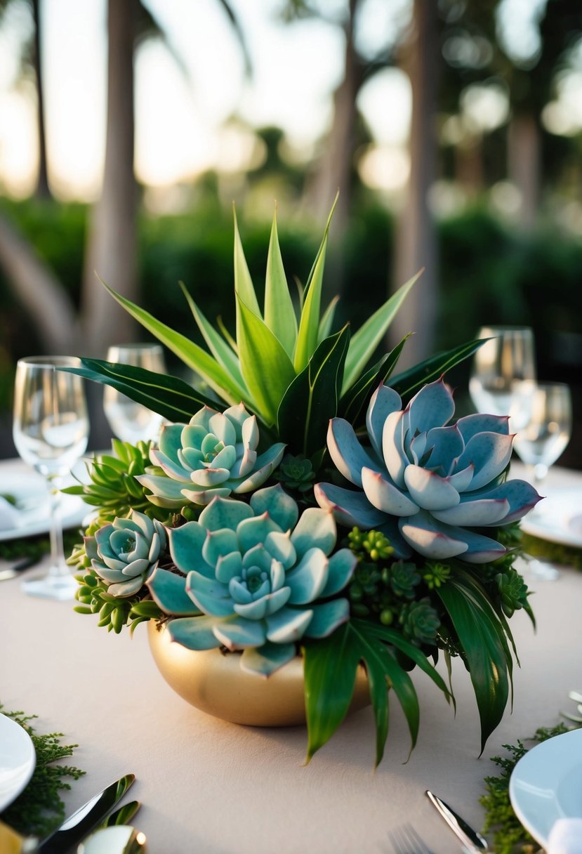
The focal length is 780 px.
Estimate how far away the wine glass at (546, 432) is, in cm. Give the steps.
Edge pixels: (565, 384), (530, 467)
Physical size ≈ 16.2 cm
Apparent size = sqrt((565 - 530)^2 + (467 - 384)^2) = 90 px
Distance from the camera = focal length * physical size / apparent size = 780 * 16.2 / 90 = 140.4 cm
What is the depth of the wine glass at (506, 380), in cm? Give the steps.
Edge pixels: (528, 328), (510, 432)
Physical size ≈ 21.5 cm
Apparent size = sqrt((528 - 510)^2 + (432 - 328)^2) = 106 px
Distance from the camera = focal length * physical size / apparent size = 780 * 21.5 / 106 = 158.2 cm
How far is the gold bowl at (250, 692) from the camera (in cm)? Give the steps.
Edge pixels: (151, 653), (370, 701)
Physical size ≈ 19.7 cm
Apparent size = sqrt((370 - 151)^2 + (701 - 653)^2) = 224 px
Distance from the camera = focal length * physical size / apparent size = 780 * 19.7 / 224 = 68.6 cm
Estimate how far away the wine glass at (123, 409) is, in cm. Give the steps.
Edge pixels: (136, 343), (133, 445)
Physical size ≈ 18.8 cm
Apparent size = sqrt((136 - 133)^2 + (445 - 343)^2) = 102 px
Distance from the camera = focal length * physical size / apparent size = 780 * 18.8 / 102 = 143.8 cm
